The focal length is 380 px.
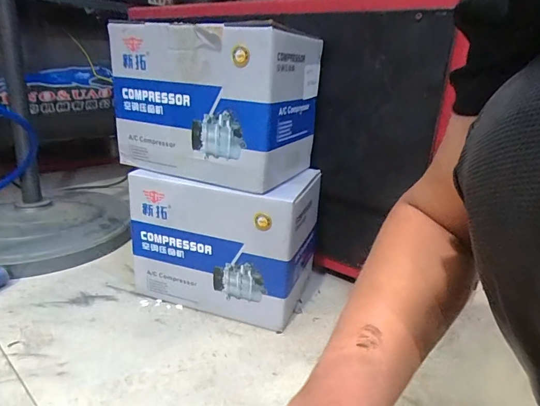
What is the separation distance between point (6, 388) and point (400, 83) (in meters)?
0.668

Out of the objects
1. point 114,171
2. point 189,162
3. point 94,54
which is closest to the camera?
point 189,162

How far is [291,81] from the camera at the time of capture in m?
0.541

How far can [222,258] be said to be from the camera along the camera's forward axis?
0.587 m

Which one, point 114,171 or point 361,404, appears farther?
point 114,171

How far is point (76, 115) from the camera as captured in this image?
44.88 inches

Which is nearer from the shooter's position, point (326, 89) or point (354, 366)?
point (354, 366)

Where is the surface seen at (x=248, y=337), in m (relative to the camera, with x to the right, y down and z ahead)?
(-0.034, 0.205, 0.579)

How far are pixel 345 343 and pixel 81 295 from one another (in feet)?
1.834

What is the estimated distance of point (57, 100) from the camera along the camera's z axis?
1022 millimetres

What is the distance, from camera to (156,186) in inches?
23.08

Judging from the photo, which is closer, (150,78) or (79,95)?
(150,78)

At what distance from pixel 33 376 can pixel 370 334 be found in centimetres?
45.8

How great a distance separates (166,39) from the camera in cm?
52.8

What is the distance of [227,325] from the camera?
1.987 feet

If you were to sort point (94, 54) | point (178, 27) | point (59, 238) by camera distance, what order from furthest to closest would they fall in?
point (94, 54), point (59, 238), point (178, 27)

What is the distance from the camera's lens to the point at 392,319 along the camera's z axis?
0.257 m

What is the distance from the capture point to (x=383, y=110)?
0.587 meters

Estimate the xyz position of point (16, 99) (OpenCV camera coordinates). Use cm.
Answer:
(-62.3, -25.4, 93.4)

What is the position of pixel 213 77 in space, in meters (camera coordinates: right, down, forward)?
(-0.076, -0.168, 0.512)

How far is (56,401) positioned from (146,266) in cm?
23.3

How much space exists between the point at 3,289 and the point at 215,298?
372 millimetres

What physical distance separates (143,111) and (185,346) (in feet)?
1.172
